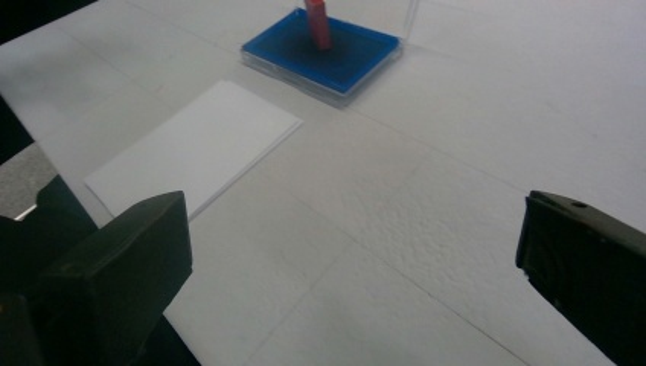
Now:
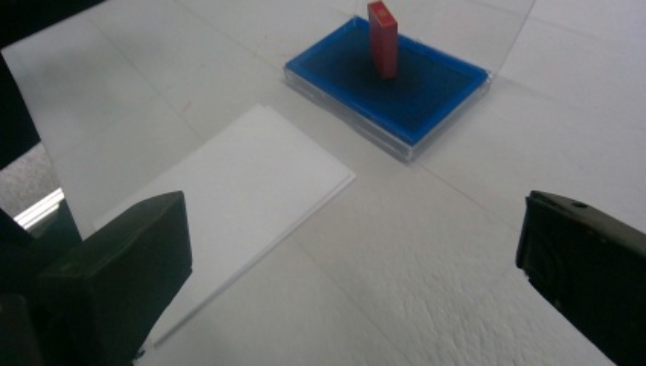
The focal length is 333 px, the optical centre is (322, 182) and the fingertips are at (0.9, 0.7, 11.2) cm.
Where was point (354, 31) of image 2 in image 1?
[296, 19]
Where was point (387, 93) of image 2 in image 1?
[324, 60]
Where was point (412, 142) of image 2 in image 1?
[343, 90]
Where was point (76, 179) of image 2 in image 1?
[63, 152]
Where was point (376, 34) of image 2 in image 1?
[310, 14]
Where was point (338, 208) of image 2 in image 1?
[290, 144]
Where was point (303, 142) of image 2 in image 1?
[260, 103]
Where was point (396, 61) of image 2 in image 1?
[329, 36]
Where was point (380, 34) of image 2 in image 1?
[312, 12]
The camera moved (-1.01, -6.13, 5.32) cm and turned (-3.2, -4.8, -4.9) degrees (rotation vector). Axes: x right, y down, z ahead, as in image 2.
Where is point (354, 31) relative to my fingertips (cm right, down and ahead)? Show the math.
In image 1: (296, 19)
Lens distortion: small
Corrected for the turn = (296, 19) rotated by (3.2, 4.8, 4.9) degrees = (339, -5)
Parallax in y = -5 - 31 = -36 px
Pixels from centre = -5 - 182 = -187 px
Depth = (focal length * move down - pixels from centre * move ahead) / parallax = (333 * (-6.13) - (-187) * 5.32) / (-36) = (-2041.29 - (-994.84)) / (-36) = -1046.45 / (-36) = 29.1 cm
Right of the camera = (x - centre x) * depth / focal length = (354 - 322) * 29.1 / 333 = 2.8 cm
Down from the camera = (y - centre y) * depth / focal length = (31 - 182) * 29.1 / 333 = -13.2 cm
Offset = (right, down, depth) - fingertips = (2.8, -13.2, 29.1) - (0.9, 0.7, 11.2) = (1.9, -13.9, 17.9) cm
Would the fingertips close on that exact spot? no
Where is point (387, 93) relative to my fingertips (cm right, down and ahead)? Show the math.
In image 1: (324, 60)
Lens distortion: small
Corrected for the turn = (324, 60) rotated by (3.2, 4.8, 4.9) degrees = (364, 40)
Parallax in y = 40 - 93 = -53 px
Pixels from centre = 40 - 182 = -142 px
Depth = (focal length * move down - pixels from centre * move ahead) / parallax = (333 * (-6.13) - (-142) * 5.32) / (-53) = (-2041.29 - (-755.44)) / (-53) = -1285.85 / (-53) = 24.3 cm
Right of the camera = (x - centre x) * depth / focal length = (387 - 322) * 24.3 / 333 = 4.7 cm
Down from the camera = (y - centre y) * depth / focal length = (93 - 182) * 24.3 / 333 = -6.5 cm
Offset = (right, down, depth) - fingertips = (4.7, -6.5, 24.3) - (0.9, 0.7, 11.2) = (3.8, -7.2, 13.1) cm
Would the fingertips close on that exact spot? no
